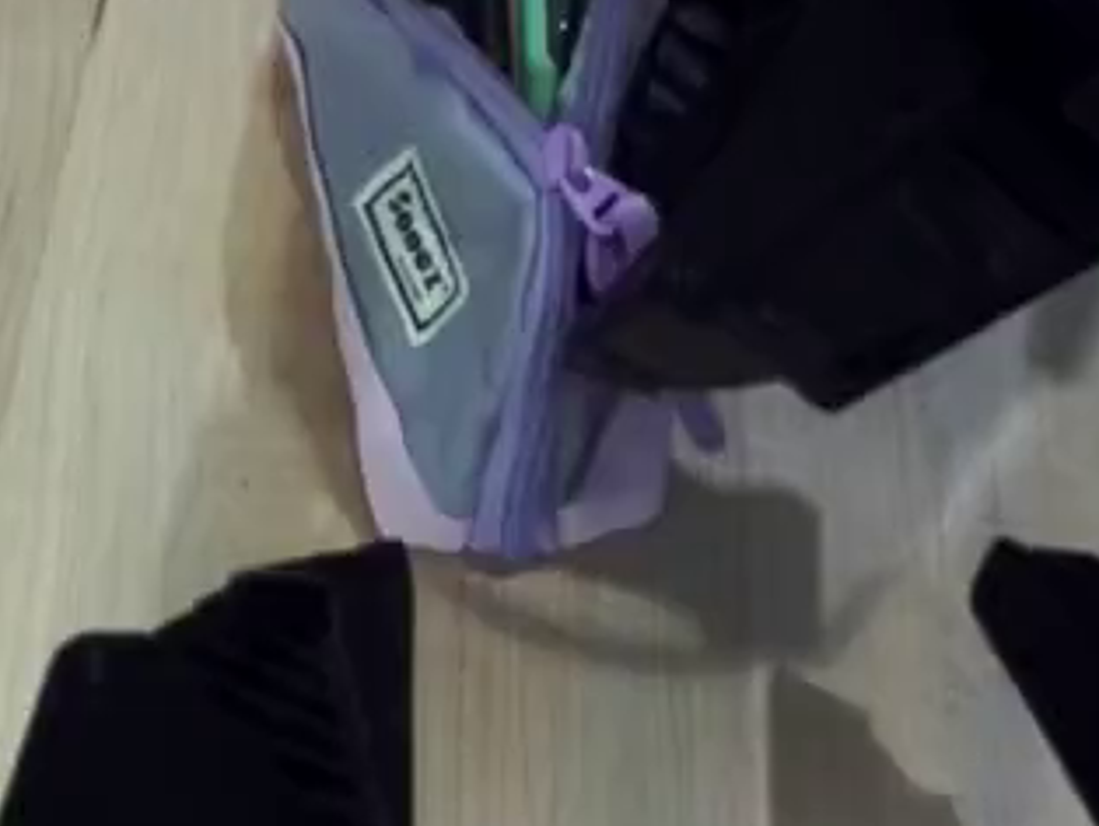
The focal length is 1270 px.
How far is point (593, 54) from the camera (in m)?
0.24
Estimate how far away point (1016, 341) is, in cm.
33.9
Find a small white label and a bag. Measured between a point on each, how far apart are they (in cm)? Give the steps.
Small white label: at (428, 281), depth ~ 27.0 cm
Bag: at (474, 211), depth ~ 25.4 cm
Difference across the image ~ 1.4 cm
Depth difference = 27.0 - 25.4 = 1.6 cm
Straight-line distance = sqrt(difference across the image**2 + depth difference**2) = sqrt(1.4**2 + 1.6**2) = 2.1 cm
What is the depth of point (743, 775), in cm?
28.9
